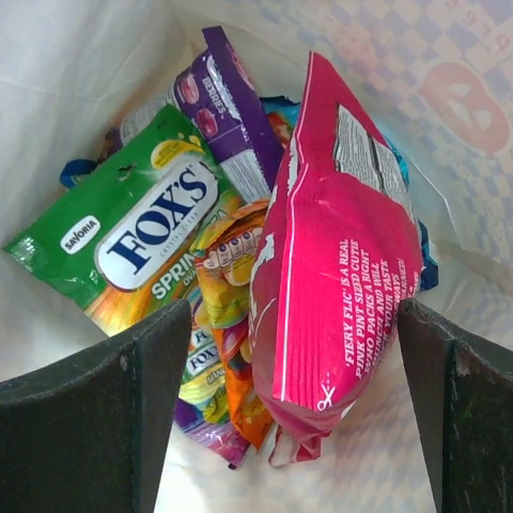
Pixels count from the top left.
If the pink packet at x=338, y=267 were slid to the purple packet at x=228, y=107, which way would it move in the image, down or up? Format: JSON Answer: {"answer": "up"}
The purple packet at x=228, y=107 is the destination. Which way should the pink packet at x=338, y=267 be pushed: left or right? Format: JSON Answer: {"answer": "left"}
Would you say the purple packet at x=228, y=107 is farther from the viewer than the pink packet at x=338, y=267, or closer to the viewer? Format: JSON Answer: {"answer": "farther"}
